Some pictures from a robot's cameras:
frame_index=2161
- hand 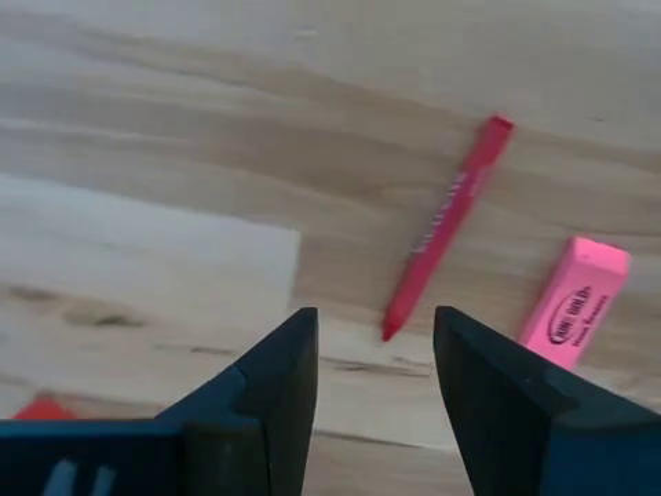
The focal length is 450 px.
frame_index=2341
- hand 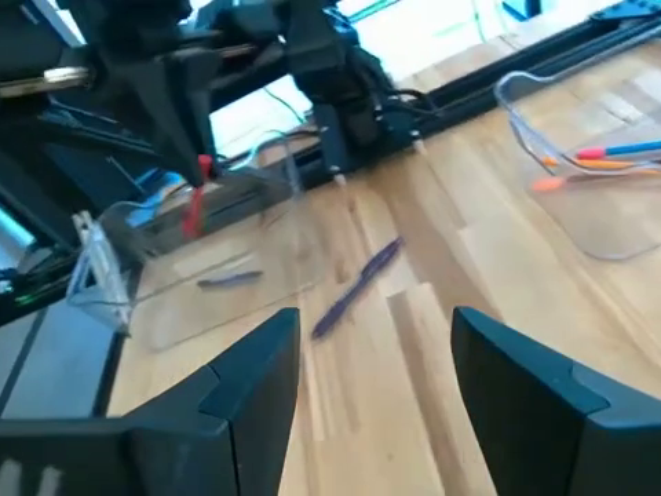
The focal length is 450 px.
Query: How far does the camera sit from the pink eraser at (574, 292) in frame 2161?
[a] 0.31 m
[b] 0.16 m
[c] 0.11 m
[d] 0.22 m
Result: b
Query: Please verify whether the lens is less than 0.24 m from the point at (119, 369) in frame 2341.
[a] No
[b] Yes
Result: a
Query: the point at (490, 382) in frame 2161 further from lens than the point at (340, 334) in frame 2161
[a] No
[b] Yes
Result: a
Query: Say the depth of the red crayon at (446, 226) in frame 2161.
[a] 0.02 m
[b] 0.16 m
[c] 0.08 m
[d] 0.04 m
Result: b
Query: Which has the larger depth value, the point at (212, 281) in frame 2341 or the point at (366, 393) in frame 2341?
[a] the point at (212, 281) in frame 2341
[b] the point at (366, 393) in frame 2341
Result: a
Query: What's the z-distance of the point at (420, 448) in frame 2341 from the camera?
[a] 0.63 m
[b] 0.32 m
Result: b
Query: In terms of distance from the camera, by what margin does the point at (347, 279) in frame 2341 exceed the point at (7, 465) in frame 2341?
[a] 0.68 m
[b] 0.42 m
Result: b
